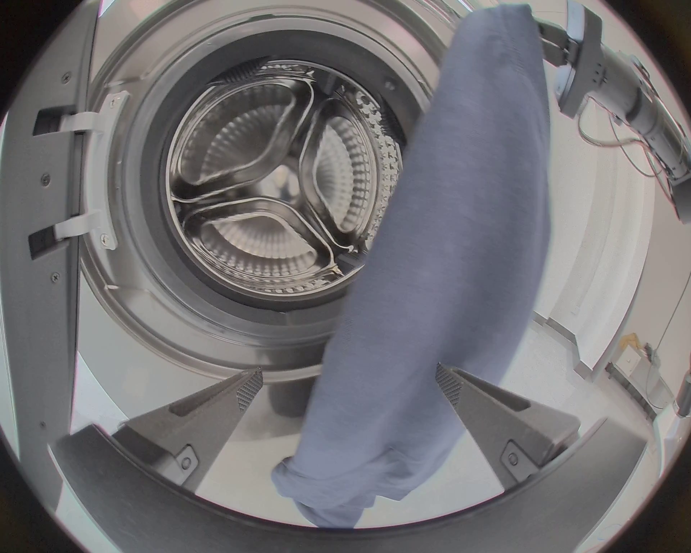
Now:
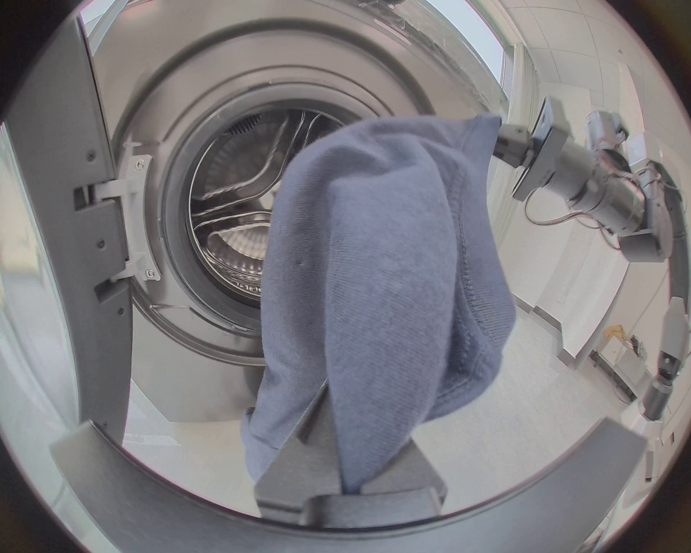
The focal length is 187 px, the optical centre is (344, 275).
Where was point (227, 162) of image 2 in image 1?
[227, 143]
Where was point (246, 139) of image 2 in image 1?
[249, 120]
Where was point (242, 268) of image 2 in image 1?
[239, 266]
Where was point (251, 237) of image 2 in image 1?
[249, 228]
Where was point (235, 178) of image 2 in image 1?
[235, 160]
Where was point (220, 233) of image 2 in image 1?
[215, 223]
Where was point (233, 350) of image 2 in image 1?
[208, 357]
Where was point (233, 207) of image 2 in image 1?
[230, 192]
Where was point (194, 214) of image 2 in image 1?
[186, 198]
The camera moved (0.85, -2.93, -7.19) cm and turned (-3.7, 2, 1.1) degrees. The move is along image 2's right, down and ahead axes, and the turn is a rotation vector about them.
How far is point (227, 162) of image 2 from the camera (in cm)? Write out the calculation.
Match in image 1: (227, 143)
Lens distortion: too large to triangulate
Depth by eye ~ 34.5 cm
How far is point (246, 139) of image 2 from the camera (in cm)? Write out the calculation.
Match in image 1: (249, 120)
Lens distortion: too large to triangulate
Depth by eye ~ 34.1 cm
